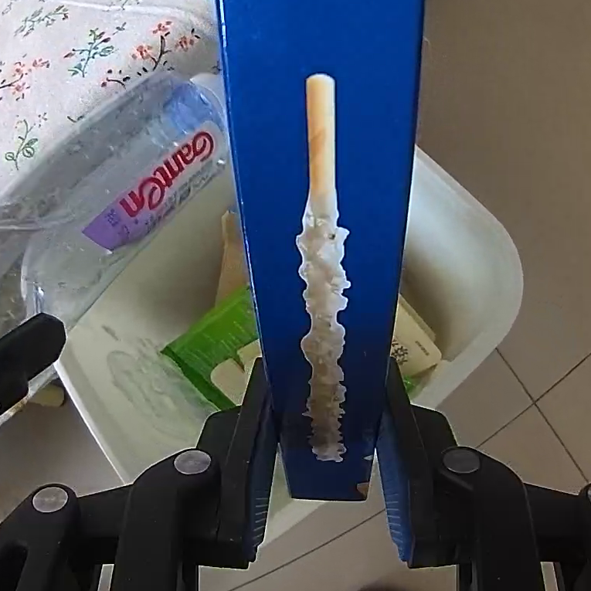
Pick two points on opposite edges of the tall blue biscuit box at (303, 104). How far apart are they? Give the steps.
Actual size ~ 2.5 cm
Edges: (225, 104), (418, 104)
Size in the image = 418 - 225 = 193 px
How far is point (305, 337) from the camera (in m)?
0.085
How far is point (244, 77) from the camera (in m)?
0.057
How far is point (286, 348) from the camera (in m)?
0.088
